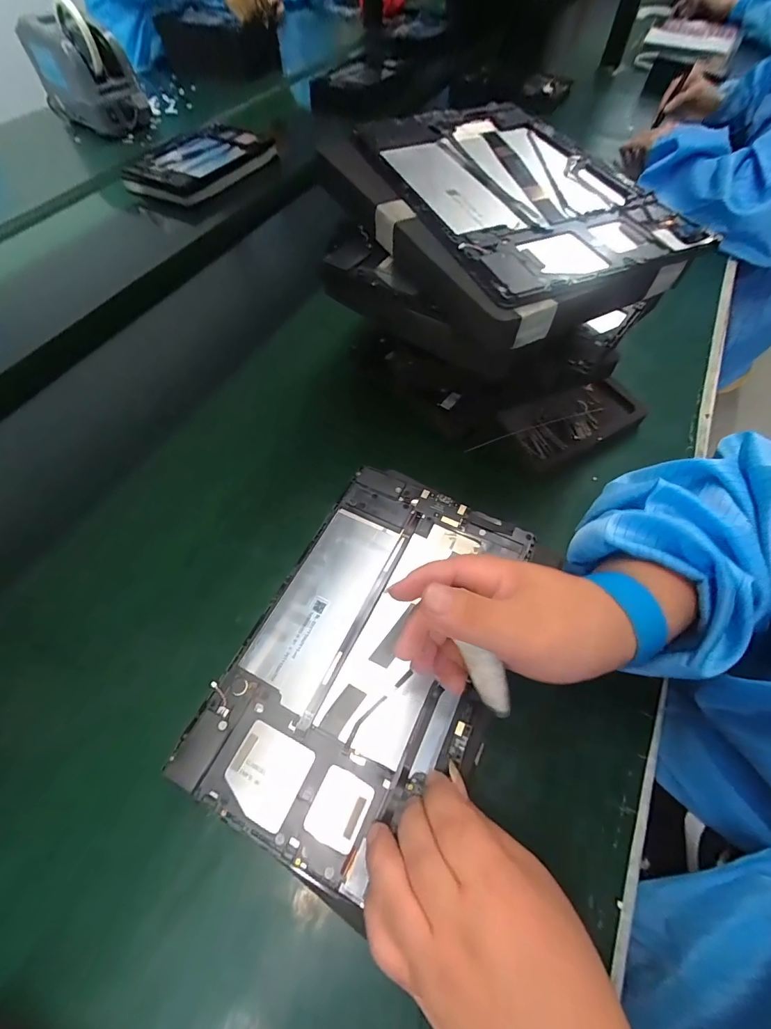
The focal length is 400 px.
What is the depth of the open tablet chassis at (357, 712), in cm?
26.4
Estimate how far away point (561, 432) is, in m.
0.394
